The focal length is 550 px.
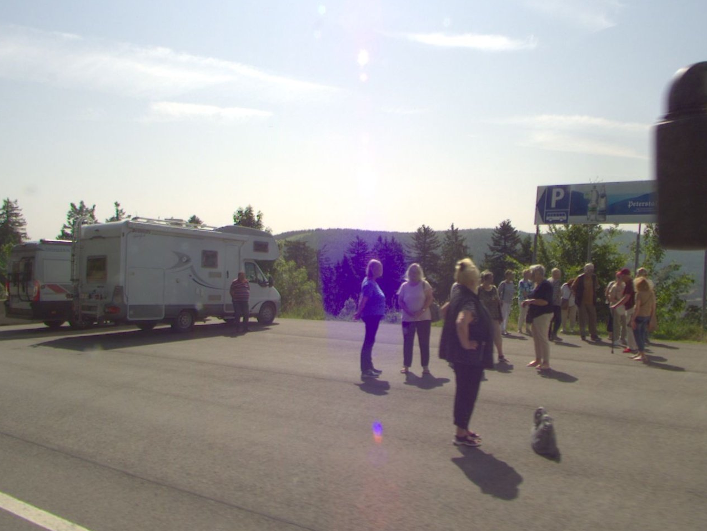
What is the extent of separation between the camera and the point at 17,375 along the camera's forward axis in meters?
8.73

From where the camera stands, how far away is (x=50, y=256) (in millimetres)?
15772

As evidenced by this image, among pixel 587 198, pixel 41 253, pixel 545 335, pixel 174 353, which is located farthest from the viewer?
pixel 587 198

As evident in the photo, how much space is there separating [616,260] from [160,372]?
16.4 meters

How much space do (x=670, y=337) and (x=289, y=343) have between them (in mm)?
9720

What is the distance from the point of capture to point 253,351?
37.2 ft

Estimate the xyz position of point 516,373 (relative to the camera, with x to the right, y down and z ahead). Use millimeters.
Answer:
(2576, 1647, 8563)

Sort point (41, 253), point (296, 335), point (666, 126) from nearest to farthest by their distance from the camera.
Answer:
point (666, 126) < point (296, 335) < point (41, 253)

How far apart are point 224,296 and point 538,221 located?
1027cm

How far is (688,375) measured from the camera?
836cm

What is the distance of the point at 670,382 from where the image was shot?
7.76 m

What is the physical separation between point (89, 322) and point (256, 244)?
228 inches

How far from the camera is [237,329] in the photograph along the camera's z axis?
15.3m

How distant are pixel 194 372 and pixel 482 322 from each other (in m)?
5.67

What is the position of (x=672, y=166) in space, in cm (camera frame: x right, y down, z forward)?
(101, -30, 170)

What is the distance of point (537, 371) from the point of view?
8.82 m

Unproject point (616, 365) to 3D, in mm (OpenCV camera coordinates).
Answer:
(4581, 1671, 9372)

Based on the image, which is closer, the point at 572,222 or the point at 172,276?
the point at 172,276

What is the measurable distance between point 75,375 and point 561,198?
573 inches

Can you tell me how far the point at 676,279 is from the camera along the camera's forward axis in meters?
18.5

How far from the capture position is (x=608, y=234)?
60.0 ft

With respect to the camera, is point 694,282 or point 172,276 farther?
point 694,282

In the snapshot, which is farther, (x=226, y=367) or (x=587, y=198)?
(x=587, y=198)
